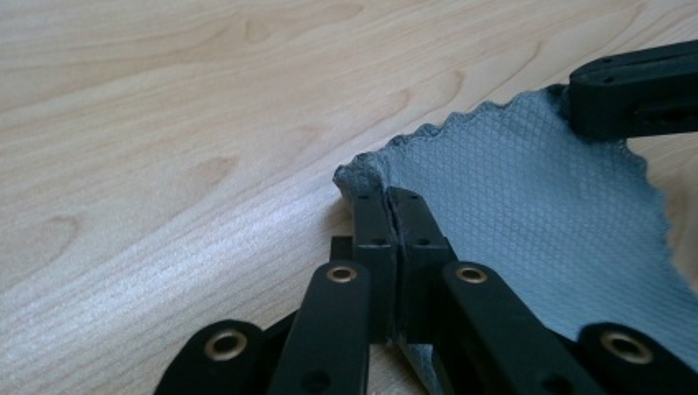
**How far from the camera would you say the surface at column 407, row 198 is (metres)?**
0.097

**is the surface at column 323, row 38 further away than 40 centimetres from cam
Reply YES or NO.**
NO

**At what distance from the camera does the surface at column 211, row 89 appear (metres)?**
0.141

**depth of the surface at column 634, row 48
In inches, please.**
8.6

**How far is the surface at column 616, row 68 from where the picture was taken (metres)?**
0.119

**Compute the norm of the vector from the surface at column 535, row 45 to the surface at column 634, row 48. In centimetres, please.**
7.4

